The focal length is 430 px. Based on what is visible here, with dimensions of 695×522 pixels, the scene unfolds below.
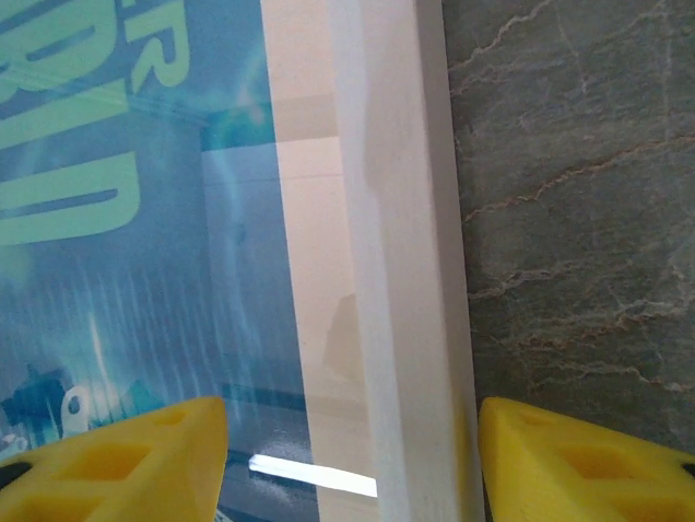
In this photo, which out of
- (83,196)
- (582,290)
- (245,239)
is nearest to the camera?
(582,290)

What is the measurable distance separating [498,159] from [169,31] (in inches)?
3.98

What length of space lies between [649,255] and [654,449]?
0.039m

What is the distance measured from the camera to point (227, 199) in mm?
123

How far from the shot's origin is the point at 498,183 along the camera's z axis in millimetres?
97

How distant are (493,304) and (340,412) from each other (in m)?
0.050

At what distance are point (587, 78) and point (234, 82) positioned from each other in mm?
87

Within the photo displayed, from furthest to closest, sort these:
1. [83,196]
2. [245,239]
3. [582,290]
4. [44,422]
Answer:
[44,422] > [83,196] > [245,239] > [582,290]

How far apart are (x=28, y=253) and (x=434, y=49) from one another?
0.165m

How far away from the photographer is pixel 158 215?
0.134 m

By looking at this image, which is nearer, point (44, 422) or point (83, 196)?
point (83, 196)

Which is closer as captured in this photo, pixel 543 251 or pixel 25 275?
pixel 543 251

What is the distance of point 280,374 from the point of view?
0.405 feet

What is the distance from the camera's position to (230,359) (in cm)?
13.0

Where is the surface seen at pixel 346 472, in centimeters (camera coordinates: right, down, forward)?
(0.0, 5.8, 11.8)

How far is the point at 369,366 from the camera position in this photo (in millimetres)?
106

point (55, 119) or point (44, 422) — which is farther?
point (44, 422)

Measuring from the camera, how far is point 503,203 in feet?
0.320

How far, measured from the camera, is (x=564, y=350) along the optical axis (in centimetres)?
9.6

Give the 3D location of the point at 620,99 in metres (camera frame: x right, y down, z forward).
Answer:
(0.056, -0.033, 0.085)

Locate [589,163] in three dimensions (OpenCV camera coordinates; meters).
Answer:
(0.051, -0.021, 0.089)

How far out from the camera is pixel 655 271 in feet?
0.284

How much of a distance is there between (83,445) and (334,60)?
92 mm
